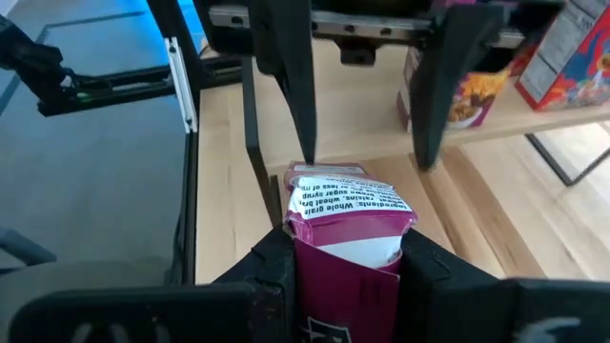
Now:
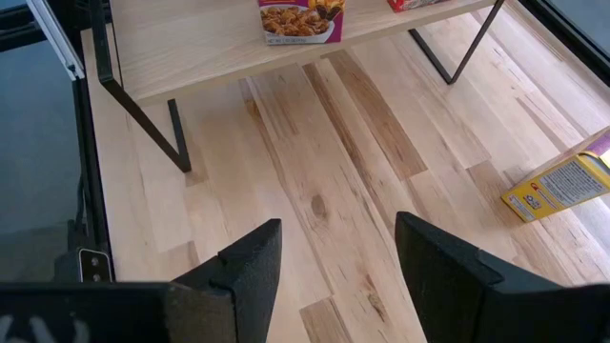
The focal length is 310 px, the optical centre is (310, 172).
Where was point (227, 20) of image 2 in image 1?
[358, 100]
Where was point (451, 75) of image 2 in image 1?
[572, 179]
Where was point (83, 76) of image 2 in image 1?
[196, 131]
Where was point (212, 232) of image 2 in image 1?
hidden
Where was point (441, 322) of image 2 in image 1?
on the gripper
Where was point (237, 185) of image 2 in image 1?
hidden
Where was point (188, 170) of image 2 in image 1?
hidden
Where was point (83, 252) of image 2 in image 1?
hidden
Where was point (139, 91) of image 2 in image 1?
[268, 161]
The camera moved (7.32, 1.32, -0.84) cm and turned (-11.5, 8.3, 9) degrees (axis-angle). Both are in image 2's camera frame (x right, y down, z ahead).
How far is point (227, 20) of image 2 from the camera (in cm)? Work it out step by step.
Match in image 1: (358, 100)
Lens distortion: small
With the camera's turn undone = (358, 100) rotated by (11.5, -8.3, -9) degrees = (297, 28)
Disparity in x = 297 - 227 = 70 px
Pixels from centre = 297 - 310 = -13 px
Depth = (focal length * move right - pixels from centre * move ahead) / disparity = (310 * 7.32 - (-13) * (-0.84)) / 70 = (2269.2 - 10.92) / 70 = 2258.28 / 70 = 32.3 cm
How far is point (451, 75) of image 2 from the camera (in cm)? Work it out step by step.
Match in image 1: (572, 179)
Lens distortion: small
With the camera's turn undone = (572, 179) rotated by (11.5, -8.3, -9) degrees = (502, 84)
Disparity in x = 502 - 451 = 51 px
Pixels from centre = 502 - 310 = 192 px
Depth = (focal length * move right - pixels from centre * move ahead) / disparity = (310 * 7.32 - 192 * (-0.84)) / 51 = (2269.2 - (-161.28)) / 51 = 2430.48 / 51 = 47.7 cm
